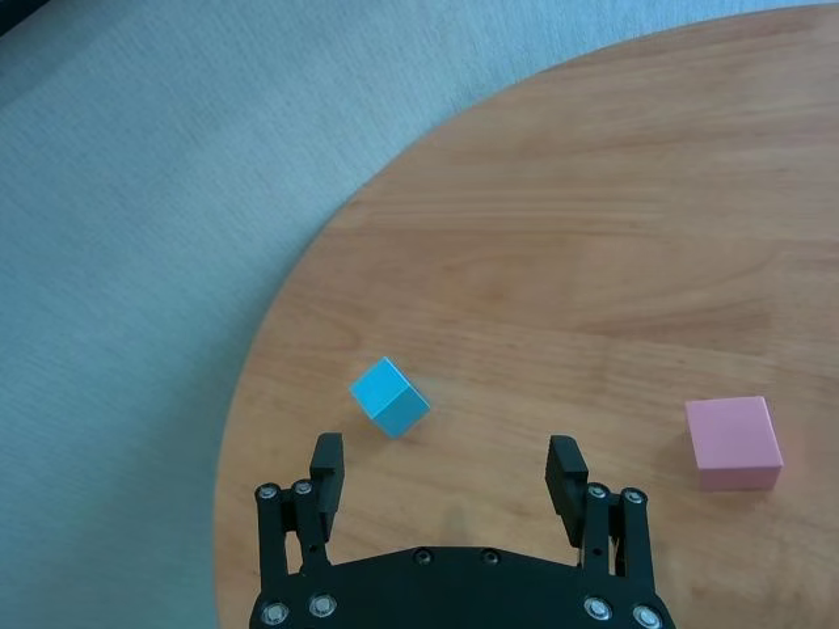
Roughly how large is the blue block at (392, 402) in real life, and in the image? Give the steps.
Physical size ≈ 4.3 cm
Endpoints: (365, 372), (412, 425)
Size in pixels = √((412 − 365)² + (425 − 372)²) = 71 px
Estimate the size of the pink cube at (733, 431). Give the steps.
Physical size ≈ 3.9 cm
Endpoints: (731, 399), (738, 489)
Size in pixels = √((738 − 731)² + (489 − 399)²) = 90 px
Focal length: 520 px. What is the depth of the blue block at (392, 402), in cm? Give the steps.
Depth = focal length × physical size / size in pixels = 520 × 4.3 / 71 = 31.5 cm
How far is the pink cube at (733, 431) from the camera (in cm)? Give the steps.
Depth = focal length × physical size / size in pixels = 520 × 3.9 / 90 = 22.5 cm
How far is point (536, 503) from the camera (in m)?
0.257
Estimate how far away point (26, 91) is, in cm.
32.3
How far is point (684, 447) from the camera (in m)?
0.243
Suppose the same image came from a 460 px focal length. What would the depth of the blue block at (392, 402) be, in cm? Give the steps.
Depth = focal length × physical size / size in pixels = 460 × 4.3 / 71 = 27.9 cm
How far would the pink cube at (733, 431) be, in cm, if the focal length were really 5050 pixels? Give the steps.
Depth = focal length × physical size / size in pixels = 5050 × 3.9 / 90 = 218.8 cm
